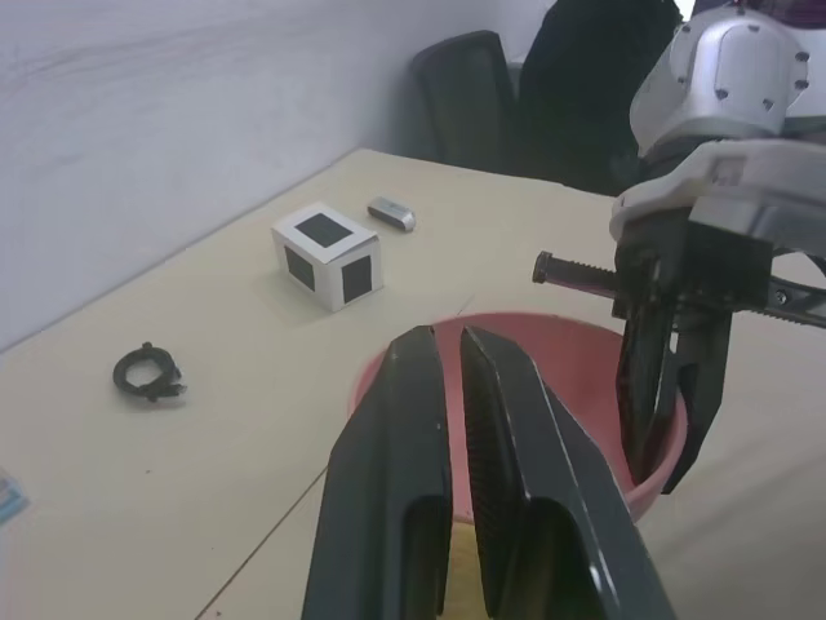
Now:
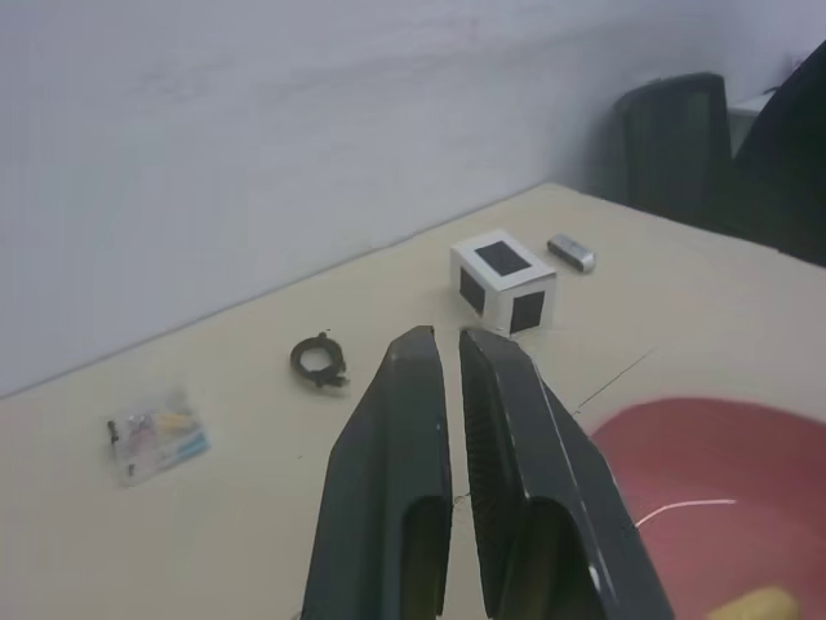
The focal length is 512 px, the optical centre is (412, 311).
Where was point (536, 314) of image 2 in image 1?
[367, 280]
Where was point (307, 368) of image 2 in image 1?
[135, 384]
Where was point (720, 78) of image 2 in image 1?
[496, 35]
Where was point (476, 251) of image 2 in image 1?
[297, 227]
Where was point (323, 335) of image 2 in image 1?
[148, 345]
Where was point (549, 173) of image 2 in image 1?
[359, 139]
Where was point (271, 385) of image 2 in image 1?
[95, 412]
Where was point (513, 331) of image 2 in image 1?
[347, 300]
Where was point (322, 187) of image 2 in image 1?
[111, 184]
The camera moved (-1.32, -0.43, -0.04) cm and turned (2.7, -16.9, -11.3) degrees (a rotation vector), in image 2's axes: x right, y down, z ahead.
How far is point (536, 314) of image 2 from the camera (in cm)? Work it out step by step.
In image 1: (367, 280)
Lens distortion: small
Corrected for the turn = (367, 280) rotated by (-2.7, 16.9, 11.3) degrees = (523, 311)
Shift in x = 523 - 536 = -13 px
Pixels from centre = 523 - 412 = 111 px
Depth = (focal length * move right - pixels from centre * move ahead) / shift = (512 * (-1.32) - 111 * (-0.04)) / (-13) = (-675.84 - (-4.44)) / (-13) = -671.4 / (-13) = 51.6 cm
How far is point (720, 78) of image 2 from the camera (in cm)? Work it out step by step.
In image 1: (496, 35)
Lens distortion: small
Corrected for the turn = (496, 35) rotated by (-2.7, 16.9, 11.3) degrees = (717, 75)
Shift in x = 717 - 720 = -3 px, too small to triangulate
Depth ≈ 95.1 cm
